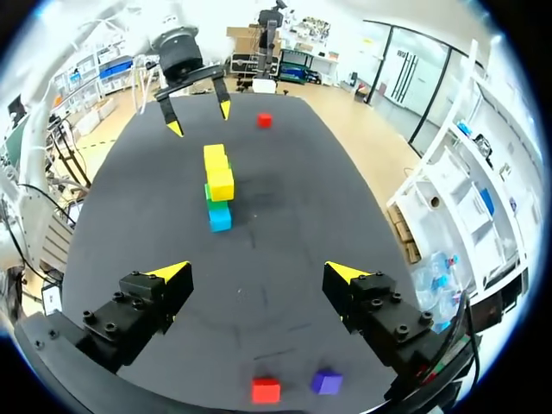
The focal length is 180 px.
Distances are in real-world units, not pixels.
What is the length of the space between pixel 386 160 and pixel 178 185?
2231mm

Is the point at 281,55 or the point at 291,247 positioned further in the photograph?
the point at 281,55

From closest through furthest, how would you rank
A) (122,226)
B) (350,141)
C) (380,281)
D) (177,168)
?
(380,281) < (122,226) < (177,168) < (350,141)

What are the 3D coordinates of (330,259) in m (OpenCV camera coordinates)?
(0.108, 0.095, 0.273)

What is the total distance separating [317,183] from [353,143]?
72.94 inches

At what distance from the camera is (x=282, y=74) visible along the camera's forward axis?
291.7 cm

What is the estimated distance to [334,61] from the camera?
2836 mm

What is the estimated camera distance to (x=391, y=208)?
131.0 cm

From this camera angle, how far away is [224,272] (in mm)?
242

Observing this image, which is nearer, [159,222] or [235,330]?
[235,330]

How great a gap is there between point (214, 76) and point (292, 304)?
39.3cm

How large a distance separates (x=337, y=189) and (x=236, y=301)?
0.296m

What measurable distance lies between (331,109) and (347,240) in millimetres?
2677

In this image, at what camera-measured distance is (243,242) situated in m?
0.275

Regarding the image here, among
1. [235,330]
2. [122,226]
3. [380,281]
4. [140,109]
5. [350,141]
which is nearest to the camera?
[380,281]

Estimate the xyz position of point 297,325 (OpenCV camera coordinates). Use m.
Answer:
(0.045, 0.171, 0.205)

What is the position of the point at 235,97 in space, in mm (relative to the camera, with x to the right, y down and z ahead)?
(-108, -398, 611)

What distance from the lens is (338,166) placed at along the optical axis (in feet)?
1.382

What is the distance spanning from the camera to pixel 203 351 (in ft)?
0.549

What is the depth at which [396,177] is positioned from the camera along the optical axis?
163.0 cm

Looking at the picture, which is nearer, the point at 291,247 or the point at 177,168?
the point at 291,247

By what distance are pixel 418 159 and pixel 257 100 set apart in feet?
9.429

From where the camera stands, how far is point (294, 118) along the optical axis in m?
0.544
